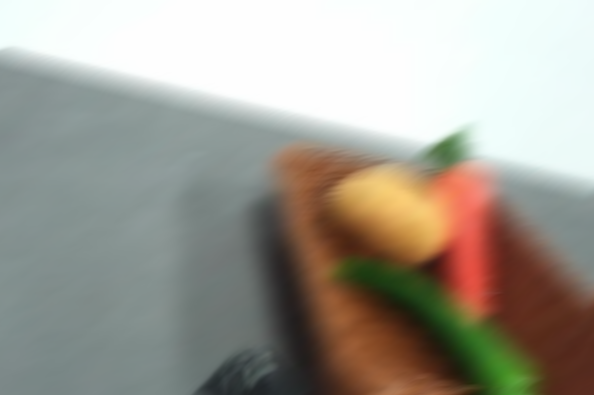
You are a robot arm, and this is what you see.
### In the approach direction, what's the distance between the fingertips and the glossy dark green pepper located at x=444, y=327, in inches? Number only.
8.7

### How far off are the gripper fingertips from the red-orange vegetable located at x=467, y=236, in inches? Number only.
14.4

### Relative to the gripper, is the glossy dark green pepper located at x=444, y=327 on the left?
no

